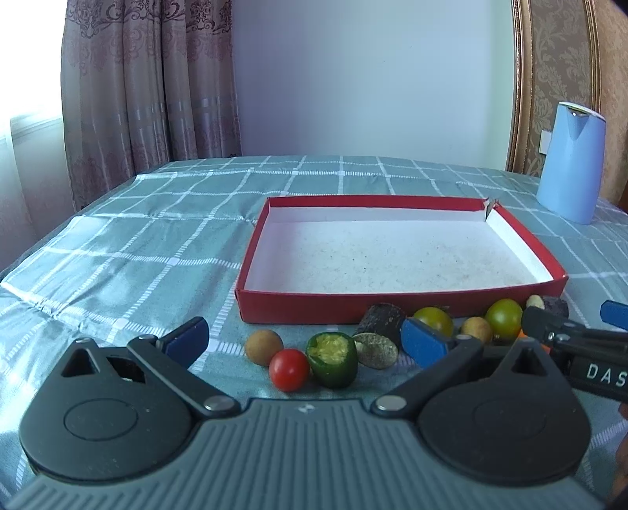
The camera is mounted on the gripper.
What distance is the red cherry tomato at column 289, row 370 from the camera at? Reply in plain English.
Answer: Seen from the camera, the red cherry tomato at column 289, row 370 lies at a depth of 6.5 in.
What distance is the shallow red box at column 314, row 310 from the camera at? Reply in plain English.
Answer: Seen from the camera, the shallow red box at column 314, row 310 lies at a depth of 8.4 in.
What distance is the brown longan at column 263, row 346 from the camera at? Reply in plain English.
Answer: Seen from the camera, the brown longan at column 263, row 346 lies at a depth of 7.3 in.
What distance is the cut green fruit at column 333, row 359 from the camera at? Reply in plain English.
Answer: Seen from the camera, the cut green fruit at column 333, row 359 lies at a depth of 6.4 in.
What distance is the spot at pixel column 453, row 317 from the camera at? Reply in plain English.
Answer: Seen from the camera, the spot at pixel column 453, row 317 lies at a depth of 8.5 in.
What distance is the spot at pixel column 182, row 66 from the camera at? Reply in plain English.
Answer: Seen from the camera, the spot at pixel column 182, row 66 lies at a depth of 34.3 in.
